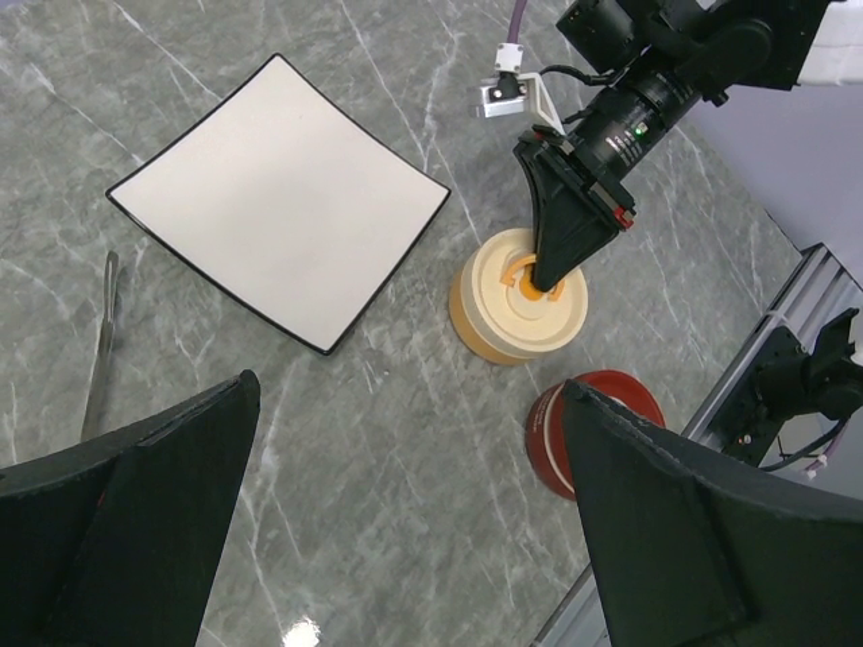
distance camera to the white square plate at pixel (277, 196): 46.7 centimetres
the white square plate at pixel (277, 196) horizontal offset from tool tip: left by 13.3 centimetres
